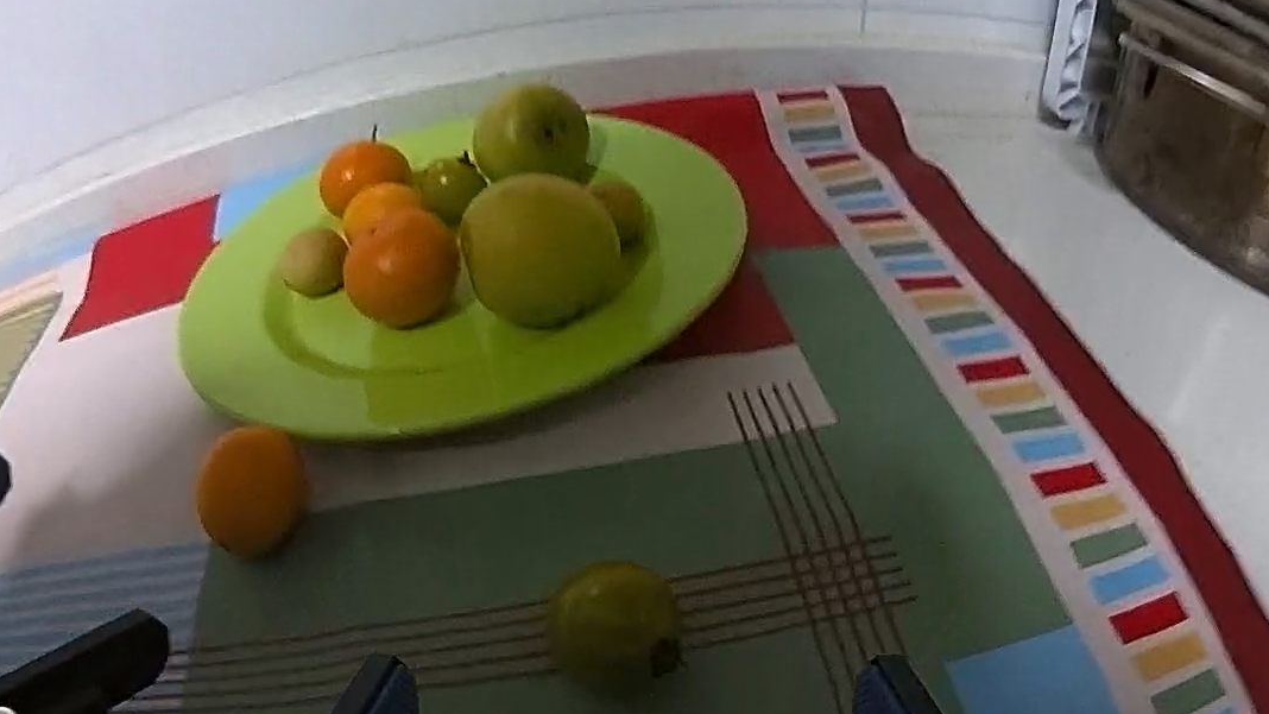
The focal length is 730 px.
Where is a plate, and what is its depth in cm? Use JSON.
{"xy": [290, 361], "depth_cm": 22.8}
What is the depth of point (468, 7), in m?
0.306
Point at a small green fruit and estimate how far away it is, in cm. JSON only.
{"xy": [613, 624], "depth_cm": 14.4}
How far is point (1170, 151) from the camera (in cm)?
25.8
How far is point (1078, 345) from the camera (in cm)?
22.7
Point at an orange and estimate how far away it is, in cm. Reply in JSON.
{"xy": [402, 270], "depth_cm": 22.2}
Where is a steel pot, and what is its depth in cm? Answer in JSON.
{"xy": [1220, 137], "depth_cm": 22.7}
